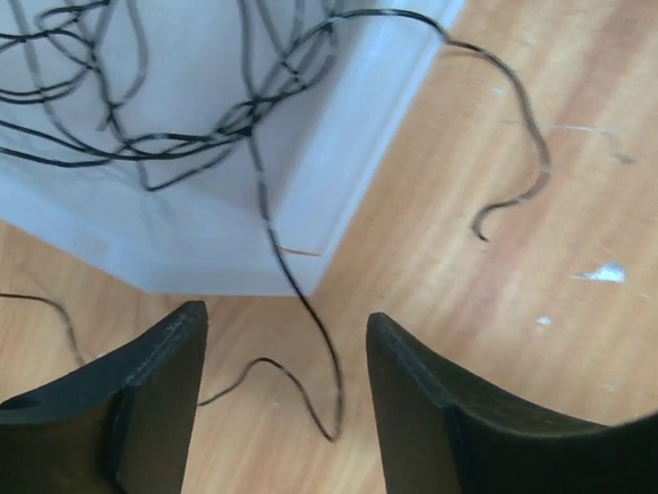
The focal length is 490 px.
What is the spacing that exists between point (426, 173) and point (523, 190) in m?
0.036

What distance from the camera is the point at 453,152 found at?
183 millimetres

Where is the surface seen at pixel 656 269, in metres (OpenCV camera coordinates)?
(0.123, 0.008, 0.193)

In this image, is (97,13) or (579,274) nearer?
(97,13)

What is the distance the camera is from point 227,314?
0.656 ft

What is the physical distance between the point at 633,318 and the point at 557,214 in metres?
0.053

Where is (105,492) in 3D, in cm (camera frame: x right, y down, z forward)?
(-3.2, 3.6, 6.7)

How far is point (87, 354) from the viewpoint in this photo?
205mm

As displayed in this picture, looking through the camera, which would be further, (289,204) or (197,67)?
(197,67)

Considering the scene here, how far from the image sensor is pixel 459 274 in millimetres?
195

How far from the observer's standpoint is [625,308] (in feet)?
0.646

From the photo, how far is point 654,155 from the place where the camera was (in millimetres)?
183

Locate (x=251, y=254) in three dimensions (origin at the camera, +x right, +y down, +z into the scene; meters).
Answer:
(-0.023, 0.002, 0.142)

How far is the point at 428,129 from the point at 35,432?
0.162 meters

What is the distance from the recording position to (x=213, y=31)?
0.170 metres

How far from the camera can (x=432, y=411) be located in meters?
0.082

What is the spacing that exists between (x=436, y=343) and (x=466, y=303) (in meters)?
0.021

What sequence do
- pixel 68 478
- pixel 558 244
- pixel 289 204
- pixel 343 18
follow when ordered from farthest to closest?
pixel 558 244 > pixel 343 18 > pixel 289 204 > pixel 68 478

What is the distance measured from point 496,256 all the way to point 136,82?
150mm

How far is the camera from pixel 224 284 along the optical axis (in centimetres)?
13.3

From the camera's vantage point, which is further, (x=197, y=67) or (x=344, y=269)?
(x=344, y=269)

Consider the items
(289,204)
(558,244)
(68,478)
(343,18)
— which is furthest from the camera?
(558,244)
